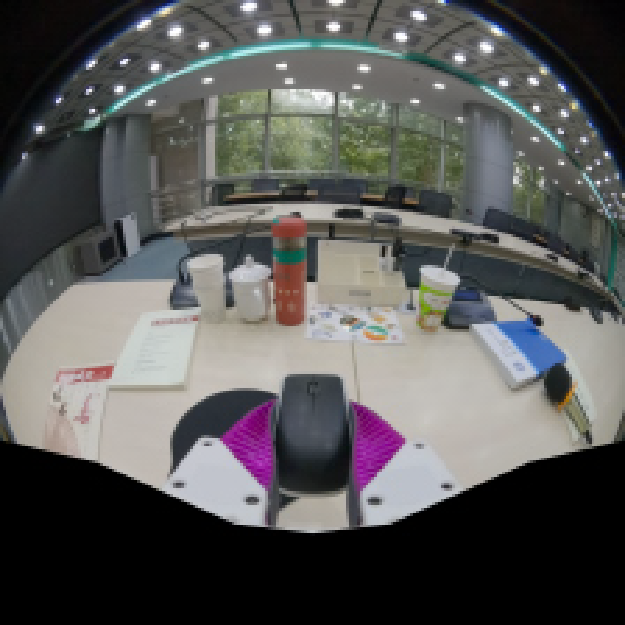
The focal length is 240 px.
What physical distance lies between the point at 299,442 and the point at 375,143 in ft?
18.300

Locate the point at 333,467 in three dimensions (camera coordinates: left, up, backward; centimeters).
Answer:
(-1.0, -7.7, -10.2)

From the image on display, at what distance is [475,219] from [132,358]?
443.4 centimetres

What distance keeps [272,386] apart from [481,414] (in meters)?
0.365

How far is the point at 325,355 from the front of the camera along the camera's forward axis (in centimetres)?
45.1

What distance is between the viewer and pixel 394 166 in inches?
173.59

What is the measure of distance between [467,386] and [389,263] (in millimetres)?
367

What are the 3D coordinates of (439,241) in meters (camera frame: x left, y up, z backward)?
(-0.904, 0.503, -1.529)

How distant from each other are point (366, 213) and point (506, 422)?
1.775 m

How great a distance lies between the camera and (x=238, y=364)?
0.423 metres

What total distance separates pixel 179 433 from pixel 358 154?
5.427m

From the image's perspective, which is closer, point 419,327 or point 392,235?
point 419,327

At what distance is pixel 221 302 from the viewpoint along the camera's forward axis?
520 mm

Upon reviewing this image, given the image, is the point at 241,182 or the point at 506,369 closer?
the point at 506,369

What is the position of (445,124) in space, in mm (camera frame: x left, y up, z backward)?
(-3073, 4362, -3669)

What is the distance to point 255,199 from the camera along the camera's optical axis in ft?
10.271

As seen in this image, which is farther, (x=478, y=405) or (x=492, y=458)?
(x=478, y=405)

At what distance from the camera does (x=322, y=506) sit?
217mm

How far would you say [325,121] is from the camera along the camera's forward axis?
151.89 inches

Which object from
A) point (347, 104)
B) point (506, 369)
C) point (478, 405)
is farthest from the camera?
point (347, 104)

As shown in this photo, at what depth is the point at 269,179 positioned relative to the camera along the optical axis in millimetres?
3759

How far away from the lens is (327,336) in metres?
0.499

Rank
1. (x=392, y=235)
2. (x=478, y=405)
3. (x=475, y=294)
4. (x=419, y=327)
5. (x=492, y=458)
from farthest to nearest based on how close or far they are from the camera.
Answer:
(x=392, y=235)
(x=475, y=294)
(x=419, y=327)
(x=478, y=405)
(x=492, y=458)
